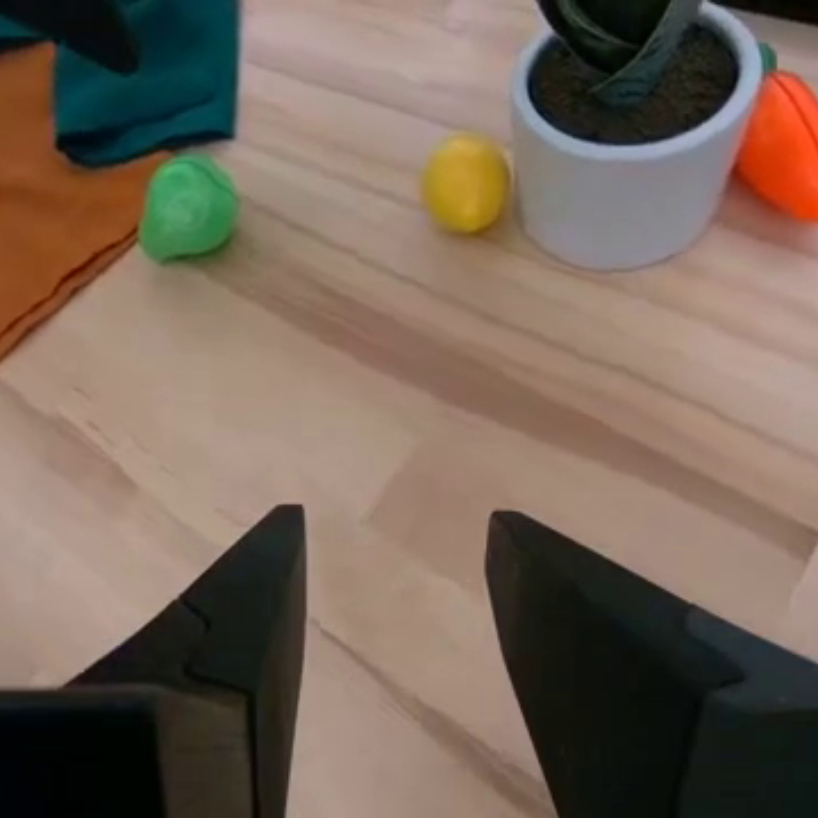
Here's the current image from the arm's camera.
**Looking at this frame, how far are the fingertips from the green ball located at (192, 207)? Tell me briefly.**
Looks like 31.1 centimetres.

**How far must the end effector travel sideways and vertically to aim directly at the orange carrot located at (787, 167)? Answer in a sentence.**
Shift it 19.3 centimetres right and 4.6 centimetres up.

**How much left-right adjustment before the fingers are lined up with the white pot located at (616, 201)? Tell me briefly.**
Estimate: 11.5 centimetres right.

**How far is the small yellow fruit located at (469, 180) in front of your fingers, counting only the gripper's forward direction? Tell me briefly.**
Something like 26.7 centimetres.

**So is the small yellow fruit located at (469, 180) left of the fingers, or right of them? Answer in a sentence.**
I'm going with right.

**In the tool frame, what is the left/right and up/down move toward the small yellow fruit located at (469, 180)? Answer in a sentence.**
You'd move 6.2 centimetres right and 3.8 centimetres up.

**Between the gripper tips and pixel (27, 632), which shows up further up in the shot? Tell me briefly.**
In the shot, the gripper tips appear further up.

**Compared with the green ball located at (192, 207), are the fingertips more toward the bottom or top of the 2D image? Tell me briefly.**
The fingertips are nearer the bottom of the 2D image than the green ball located at (192, 207).

